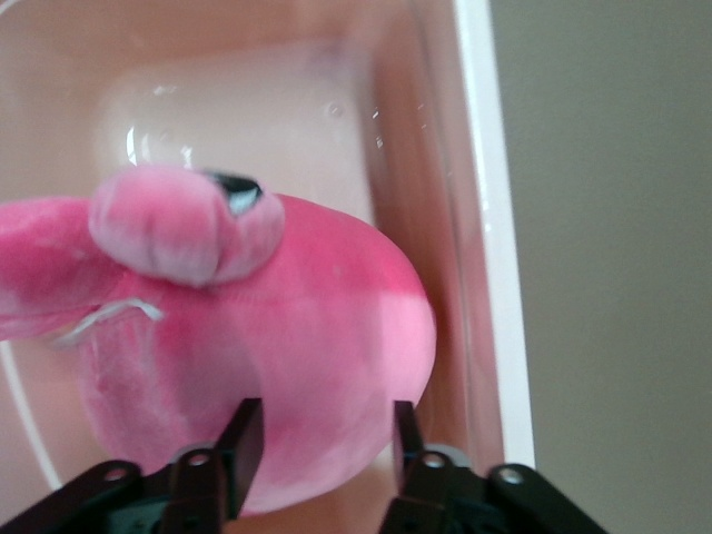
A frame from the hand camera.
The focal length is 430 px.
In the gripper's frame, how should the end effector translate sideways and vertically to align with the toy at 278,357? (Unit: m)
left: 0.021 metres, up: 0.024 metres
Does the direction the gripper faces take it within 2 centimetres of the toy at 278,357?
no
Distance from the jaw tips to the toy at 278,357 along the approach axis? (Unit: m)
0.009 metres
